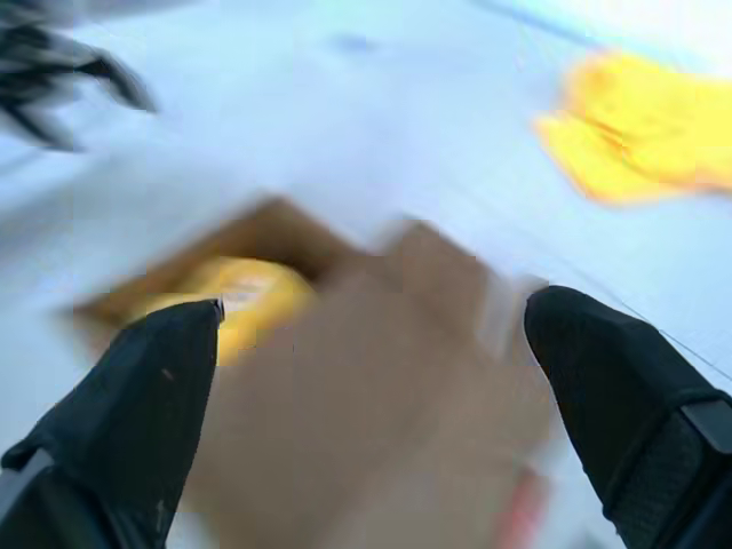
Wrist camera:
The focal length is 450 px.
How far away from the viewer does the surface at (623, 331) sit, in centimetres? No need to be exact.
7 cm.
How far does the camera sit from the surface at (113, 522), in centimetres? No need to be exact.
6 cm.
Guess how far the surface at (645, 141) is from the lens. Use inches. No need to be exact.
17 in.
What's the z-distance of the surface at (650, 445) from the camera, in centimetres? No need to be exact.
6 cm.
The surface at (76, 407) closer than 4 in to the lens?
Yep.
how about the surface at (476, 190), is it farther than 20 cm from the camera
Yep.
